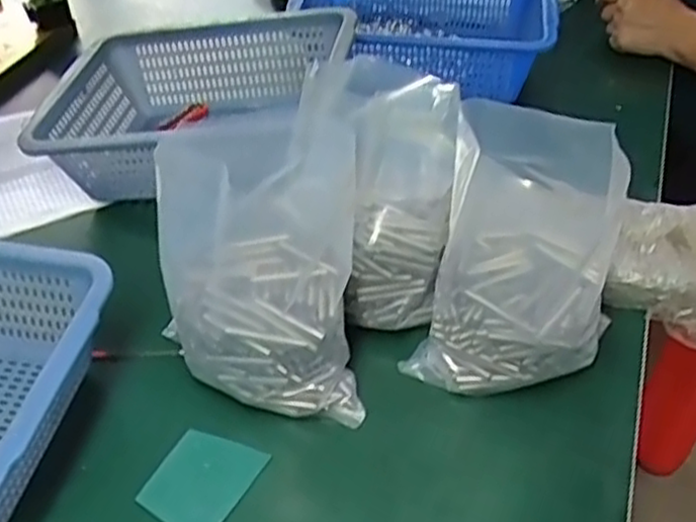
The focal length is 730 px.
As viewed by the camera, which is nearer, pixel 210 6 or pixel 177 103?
pixel 177 103

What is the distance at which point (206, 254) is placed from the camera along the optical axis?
522mm

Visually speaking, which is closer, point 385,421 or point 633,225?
point 385,421

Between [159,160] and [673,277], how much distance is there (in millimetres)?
442

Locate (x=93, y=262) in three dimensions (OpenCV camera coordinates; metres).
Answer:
(-0.193, 0.001, 0.556)

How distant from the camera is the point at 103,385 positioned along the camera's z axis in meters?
0.596

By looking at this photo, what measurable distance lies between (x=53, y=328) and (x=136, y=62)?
374 millimetres

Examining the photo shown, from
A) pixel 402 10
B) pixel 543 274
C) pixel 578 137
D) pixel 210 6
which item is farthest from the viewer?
pixel 210 6

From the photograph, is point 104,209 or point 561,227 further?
point 104,209

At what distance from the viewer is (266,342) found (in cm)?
52.1

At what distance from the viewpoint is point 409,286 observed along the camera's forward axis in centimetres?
59.7

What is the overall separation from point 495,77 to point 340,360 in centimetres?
43.8

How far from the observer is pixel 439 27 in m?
1.013

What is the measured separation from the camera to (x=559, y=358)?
0.556m

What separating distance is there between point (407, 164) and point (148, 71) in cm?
39.5

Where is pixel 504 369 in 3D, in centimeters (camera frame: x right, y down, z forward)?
(11.9, 8.3, 56.1)

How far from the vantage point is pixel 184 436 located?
1.850 feet

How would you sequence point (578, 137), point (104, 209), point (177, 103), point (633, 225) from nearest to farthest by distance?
1. point (578, 137)
2. point (633, 225)
3. point (104, 209)
4. point (177, 103)

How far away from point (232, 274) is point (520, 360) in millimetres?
226

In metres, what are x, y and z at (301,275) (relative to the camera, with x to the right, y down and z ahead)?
(-0.035, 0.011, 0.552)

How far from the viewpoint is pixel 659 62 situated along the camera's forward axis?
38.28 inches

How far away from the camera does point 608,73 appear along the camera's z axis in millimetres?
1007

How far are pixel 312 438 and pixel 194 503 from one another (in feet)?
0.322
